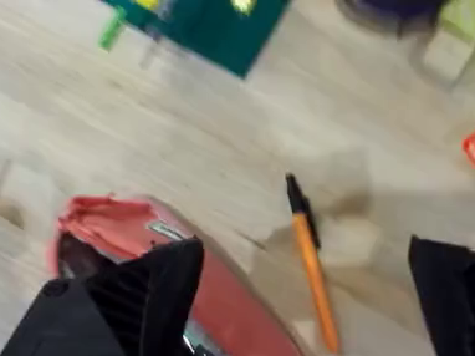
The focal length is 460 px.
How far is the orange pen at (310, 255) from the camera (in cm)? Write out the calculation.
True span ≈ 14.2 cm
Endpoints: (293, 175), (331, 352)
Span in pixels = sqrt((331 - 293)^2 + (352 - 175)^2) = 181 px
Depth = focal length * true span / span in pixels = 460 * 14.2 / 181 = 36.1 cm
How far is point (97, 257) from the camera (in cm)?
29.3
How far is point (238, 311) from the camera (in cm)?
31.0
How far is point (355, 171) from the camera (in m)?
0.36
